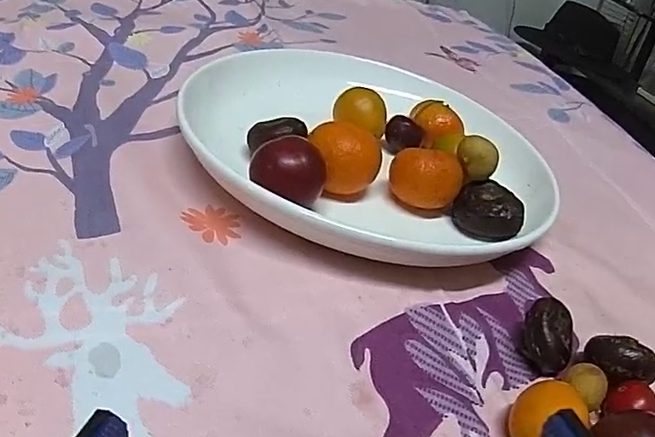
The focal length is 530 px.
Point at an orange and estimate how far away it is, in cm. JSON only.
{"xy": [351, 152], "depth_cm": 28.4}
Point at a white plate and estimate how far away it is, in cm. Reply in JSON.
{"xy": [238, 90], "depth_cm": 36.0}
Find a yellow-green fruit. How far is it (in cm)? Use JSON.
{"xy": [479, 156], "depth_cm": 29.7}
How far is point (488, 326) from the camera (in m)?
0.259
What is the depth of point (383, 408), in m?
0.213
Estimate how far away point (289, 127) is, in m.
0.299
